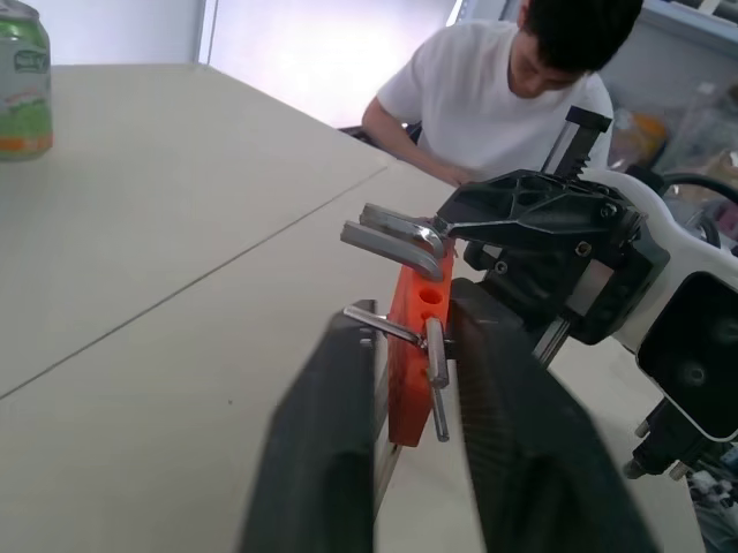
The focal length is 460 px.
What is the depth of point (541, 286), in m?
0.161
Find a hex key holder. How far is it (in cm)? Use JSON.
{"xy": [414, 347], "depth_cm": 9.2}
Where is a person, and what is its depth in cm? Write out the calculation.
Pixel: (507, 93)
Endpoints: (374, 140), (611, 57)
Size in pixels = sqrt((611 - 374)^2 + (140 - 57)^2) = 251 px
Real size: about 45.5 cm
Depth = focal length * real size / size in pixels = 460 * 45.5 / 251 = 83.4 cm
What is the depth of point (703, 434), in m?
0.148
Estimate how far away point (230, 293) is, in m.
0.327
